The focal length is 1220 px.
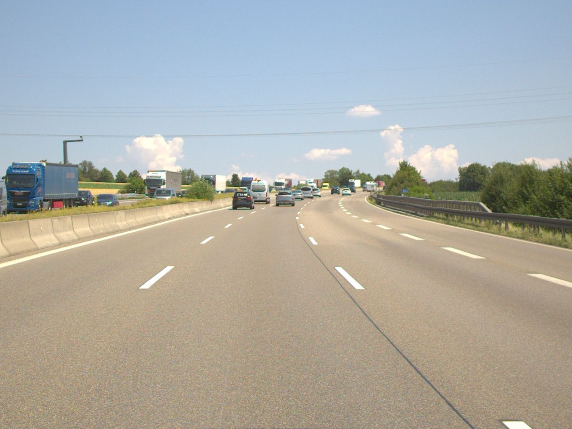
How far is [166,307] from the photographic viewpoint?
16.7 m

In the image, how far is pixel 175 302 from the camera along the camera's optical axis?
17.4 m

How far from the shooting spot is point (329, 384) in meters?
10.1

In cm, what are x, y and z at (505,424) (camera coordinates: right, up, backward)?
(150, -143, -840)

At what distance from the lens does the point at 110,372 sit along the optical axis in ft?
34.9

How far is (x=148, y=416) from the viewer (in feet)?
28.0

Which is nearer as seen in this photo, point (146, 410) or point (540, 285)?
point (146, 410)

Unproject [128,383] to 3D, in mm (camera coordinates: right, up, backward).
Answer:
(-1299, -1379, -10082)

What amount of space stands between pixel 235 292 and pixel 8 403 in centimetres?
1027

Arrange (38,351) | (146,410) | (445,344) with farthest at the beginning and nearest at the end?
(445,344) → (38,351) → (146,410)

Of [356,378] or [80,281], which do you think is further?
[80,281]

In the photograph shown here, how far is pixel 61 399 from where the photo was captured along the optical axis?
9.23m

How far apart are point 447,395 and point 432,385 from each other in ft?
1.64

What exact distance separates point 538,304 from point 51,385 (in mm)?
9801

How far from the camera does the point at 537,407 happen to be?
359 inches

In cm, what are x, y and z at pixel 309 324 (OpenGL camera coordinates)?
(28, -132, -1476)

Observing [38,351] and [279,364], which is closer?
[279,364]

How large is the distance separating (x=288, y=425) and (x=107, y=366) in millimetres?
3142

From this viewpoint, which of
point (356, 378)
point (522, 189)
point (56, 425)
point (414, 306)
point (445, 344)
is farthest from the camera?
point (522, 189)

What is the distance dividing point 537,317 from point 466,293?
3.68 m

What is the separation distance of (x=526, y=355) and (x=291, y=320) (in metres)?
3.88

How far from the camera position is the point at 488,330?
1440cm

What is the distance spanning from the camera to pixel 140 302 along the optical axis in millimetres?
17291
